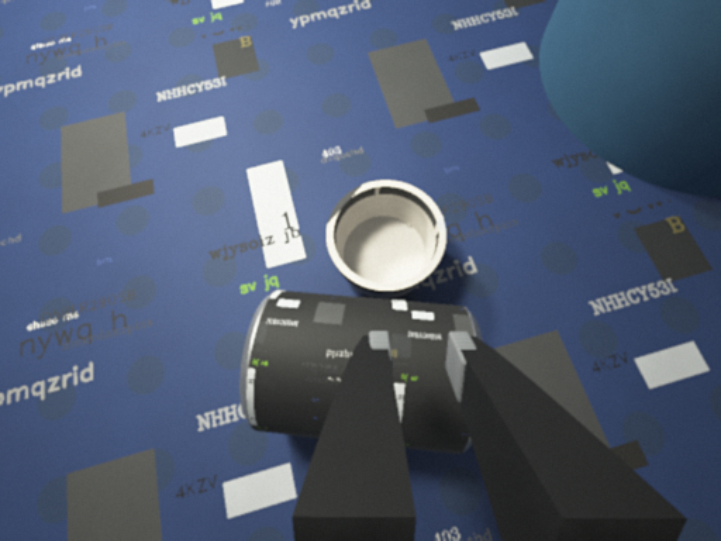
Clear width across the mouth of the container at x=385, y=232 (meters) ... 0.063
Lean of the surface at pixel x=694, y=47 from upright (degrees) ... 1
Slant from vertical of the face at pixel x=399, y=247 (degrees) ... 90
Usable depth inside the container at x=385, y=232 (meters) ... 0.034
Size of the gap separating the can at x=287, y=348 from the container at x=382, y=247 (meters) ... 0.006
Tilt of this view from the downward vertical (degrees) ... 18
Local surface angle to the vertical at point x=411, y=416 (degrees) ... 57
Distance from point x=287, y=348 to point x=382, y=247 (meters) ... 0.111
